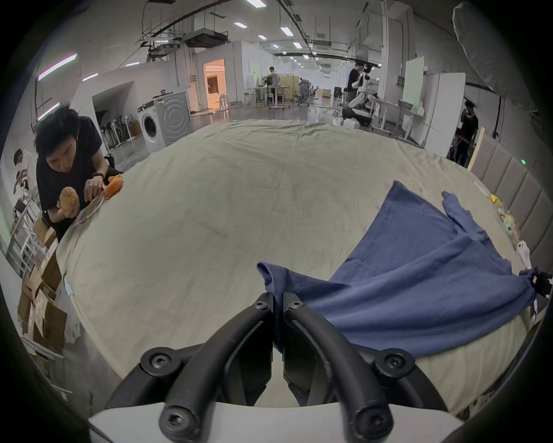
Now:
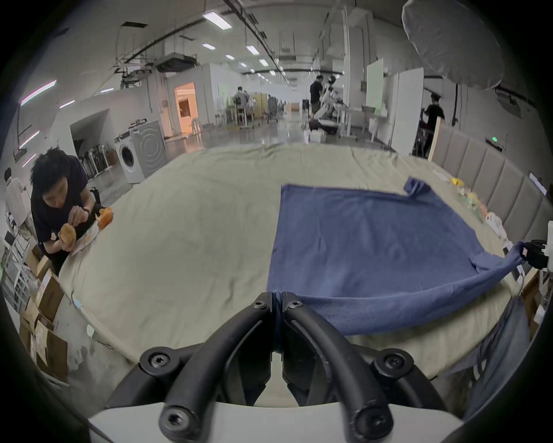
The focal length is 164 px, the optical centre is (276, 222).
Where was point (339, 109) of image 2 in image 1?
[374, 101]
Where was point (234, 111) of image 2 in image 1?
[263, 91]
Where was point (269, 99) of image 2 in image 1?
[301, 83]
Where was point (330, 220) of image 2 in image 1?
[397, 220]
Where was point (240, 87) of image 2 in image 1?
[272, 67]
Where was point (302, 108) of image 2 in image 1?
[334, 95]
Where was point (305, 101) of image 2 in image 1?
[337, 89]
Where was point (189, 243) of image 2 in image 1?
[212, 228]
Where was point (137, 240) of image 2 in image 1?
[143, 216]
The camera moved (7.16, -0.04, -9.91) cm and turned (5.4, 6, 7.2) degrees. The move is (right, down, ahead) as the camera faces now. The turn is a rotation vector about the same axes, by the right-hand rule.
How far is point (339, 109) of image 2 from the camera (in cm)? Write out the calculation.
In image 1: (374, 101)
Lens distortion: too large to triangulate
Estimated depth ≈ 316.9 cm
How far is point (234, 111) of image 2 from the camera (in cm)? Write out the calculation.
In image 1: (263, 91)
Lens distortion: too large to triangulate
Estimated depth ≈ 514.2 cm
